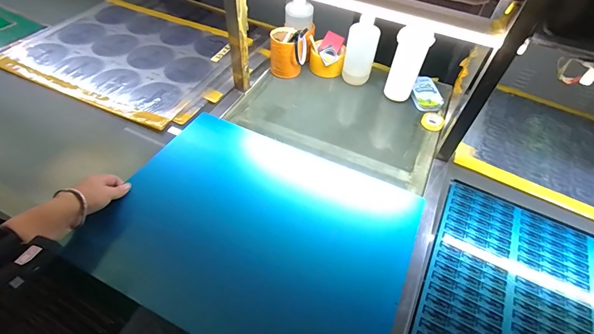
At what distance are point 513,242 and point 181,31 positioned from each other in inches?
37.66

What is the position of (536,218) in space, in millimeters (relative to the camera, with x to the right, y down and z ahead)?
(458, 99, 615)

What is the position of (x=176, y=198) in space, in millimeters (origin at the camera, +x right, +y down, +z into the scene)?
(-230, 60, 612)

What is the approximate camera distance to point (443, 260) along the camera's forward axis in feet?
1.81

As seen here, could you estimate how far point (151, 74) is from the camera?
79.8 centimetres

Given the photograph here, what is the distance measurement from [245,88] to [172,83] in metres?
0.18

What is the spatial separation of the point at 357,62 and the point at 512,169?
421 millimetres

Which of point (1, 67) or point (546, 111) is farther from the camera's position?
point (546, 111)

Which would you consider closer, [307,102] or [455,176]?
[455,176]

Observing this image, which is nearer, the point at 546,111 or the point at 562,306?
the point at 562,306

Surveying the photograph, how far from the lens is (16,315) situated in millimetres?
727

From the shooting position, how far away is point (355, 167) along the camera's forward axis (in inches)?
27.17

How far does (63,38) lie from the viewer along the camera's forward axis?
0.84 metres

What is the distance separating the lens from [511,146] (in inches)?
29.06

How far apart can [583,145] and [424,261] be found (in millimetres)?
575

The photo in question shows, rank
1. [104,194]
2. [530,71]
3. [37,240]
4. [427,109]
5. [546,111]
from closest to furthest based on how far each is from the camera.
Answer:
[37,240] → [104,194] → [427,109] → [546,111] → [530,71]

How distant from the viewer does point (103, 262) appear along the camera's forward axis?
489 mm

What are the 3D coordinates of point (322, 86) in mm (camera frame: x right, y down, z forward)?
(70, -220, 872)

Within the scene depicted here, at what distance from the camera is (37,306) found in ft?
2.46

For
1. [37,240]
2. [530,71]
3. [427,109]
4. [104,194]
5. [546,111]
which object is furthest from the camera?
[530,71]

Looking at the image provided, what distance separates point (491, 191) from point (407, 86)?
30.5 centimetres

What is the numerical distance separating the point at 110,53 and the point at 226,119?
1.267 ft

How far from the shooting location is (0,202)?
0.59 metres
